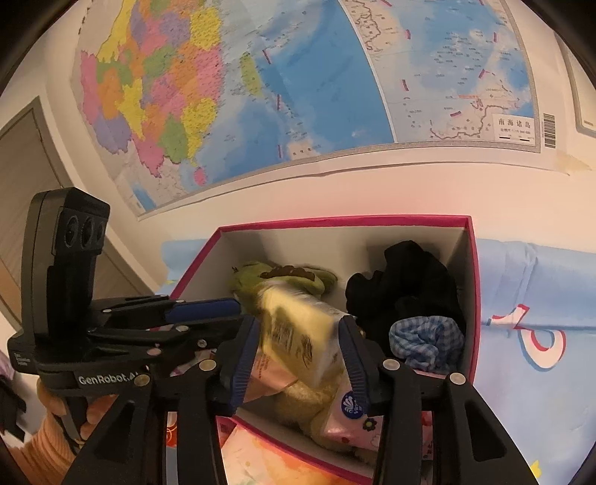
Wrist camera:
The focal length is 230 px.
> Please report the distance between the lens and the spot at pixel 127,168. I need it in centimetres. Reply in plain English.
Its depth is about 41.0 cm.
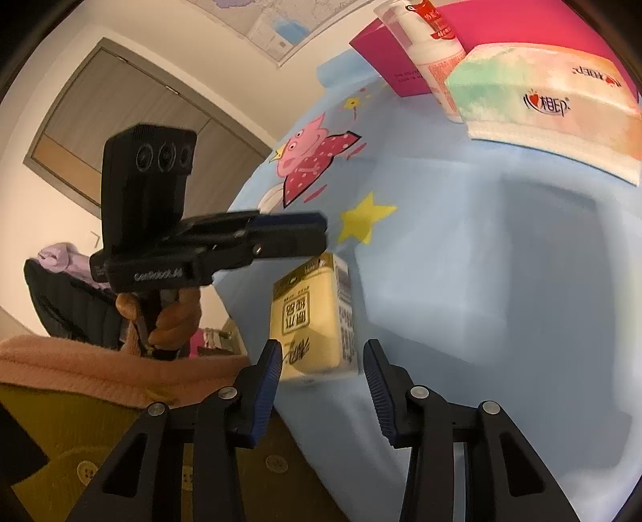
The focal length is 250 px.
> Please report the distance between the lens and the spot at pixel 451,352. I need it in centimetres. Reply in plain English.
Its depth is about 9.7 cm.
